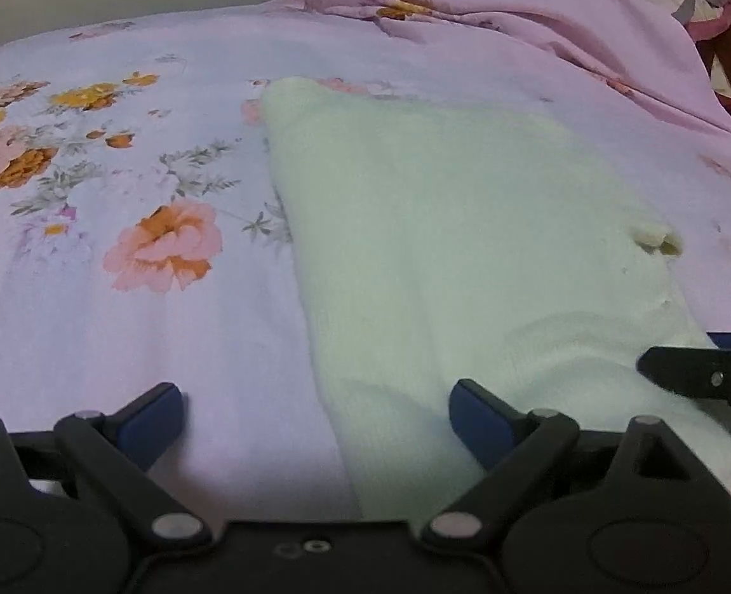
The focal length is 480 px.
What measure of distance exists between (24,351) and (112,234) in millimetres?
76

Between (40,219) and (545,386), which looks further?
(40,219)

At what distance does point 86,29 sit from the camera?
0.643 m

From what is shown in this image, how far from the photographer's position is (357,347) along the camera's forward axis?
0.158 m

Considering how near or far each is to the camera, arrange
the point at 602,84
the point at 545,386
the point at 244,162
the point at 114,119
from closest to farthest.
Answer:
1. the point at 545,386
2. the point at 244,162
3. the point at 114,119
4. the point at 602,84

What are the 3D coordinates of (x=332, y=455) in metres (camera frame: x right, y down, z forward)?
(-0.009, 0.047, 0.134)

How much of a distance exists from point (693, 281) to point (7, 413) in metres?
0.321

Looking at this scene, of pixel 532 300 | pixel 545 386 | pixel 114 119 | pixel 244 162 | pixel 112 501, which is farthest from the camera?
pixel 114 119

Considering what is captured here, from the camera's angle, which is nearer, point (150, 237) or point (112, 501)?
point (112, 501)

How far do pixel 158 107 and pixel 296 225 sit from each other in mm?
206

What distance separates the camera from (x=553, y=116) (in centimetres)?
38.5

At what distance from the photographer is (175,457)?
0.125 metres

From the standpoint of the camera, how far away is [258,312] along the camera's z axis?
6.82 inches

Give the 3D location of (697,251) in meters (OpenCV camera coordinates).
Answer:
(0.213, -0.026, 0.247)

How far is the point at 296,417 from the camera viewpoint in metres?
0.142

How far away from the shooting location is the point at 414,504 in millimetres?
120

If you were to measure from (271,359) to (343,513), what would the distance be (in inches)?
2.33

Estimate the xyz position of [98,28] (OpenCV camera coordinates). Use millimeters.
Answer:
(-452, -465, 627)

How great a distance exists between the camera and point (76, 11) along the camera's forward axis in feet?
3.741

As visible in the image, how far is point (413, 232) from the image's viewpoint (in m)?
0.194

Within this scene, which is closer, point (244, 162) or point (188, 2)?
point (244, 162)

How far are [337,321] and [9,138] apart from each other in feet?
1.003

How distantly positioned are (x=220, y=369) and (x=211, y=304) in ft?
0.104
